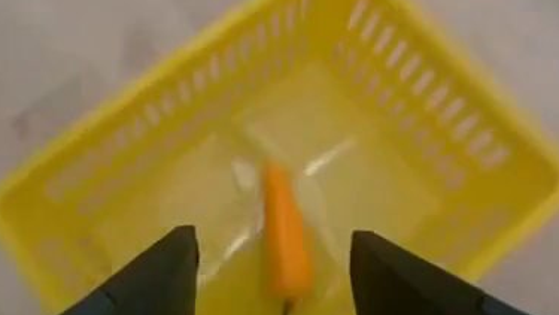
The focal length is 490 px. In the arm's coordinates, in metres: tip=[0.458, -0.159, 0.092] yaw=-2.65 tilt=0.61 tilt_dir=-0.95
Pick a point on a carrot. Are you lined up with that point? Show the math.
Carrot: pixel (282, 248)
Where the gripper would land if it went straight down: (277, 262)
Error right in the image ~ 0.002 m
Error up in the image ~ 0.006 m
Image right, in the arm's axes = (cos(yaw), sin(yaw)) = (cos(-2.65), sin(-2.65)) = (-0.882, -0.472)
Image up, in the arm's axes = (-sin(yaw), cos(yaw)) = (0.472, -0.882)
Move = error right * image right + error up * image up = 0.002 * (-0.882, -0.472) + 0.006 * (0.472, -0.882) = (0.001, -0.006) m
New position = tip + move = (0.458, -0.159) + (0.001, -0.006) = (0.459, -0.165) m
Length of the move = sqrt(0.001**2 + (-0.006)**2) = 0.006 m
Lined up (within 0.02 m)? 0.006 < 0.02, so yes
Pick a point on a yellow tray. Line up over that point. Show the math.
Yellow tray: pixel (470, 117)
Where the gripper would land if it went straight down: (277, 262)
Error right in the image ~ 0.066 m
Error up in the image ~ 0.046 m
Image right, in the arm's axes = (cos(yaw), sin(yaw)) = (cos(-2.65), sin(-2.65)) = (-0.882, -0.472)
Image up, in the arm's axes = (-sin(yaw), cos(yaw)) = (0.472, -0.882)
Move = error right * image right + error up * image up = 0.066 * (-0.882, -0.472) + 0.046 * (0.472, -0.882) = (-0.037, -0.072) m
New position = tip + move = (0.458, -0.159) + (-0.037, -0.072) = (0.421, -0.231) m
Length of the move = sqrt((-0.037)**2 + (-0.072)**2) = 0.081 m
Already lined up (within 0.02 m)? 0.081 >= 0.02, so no
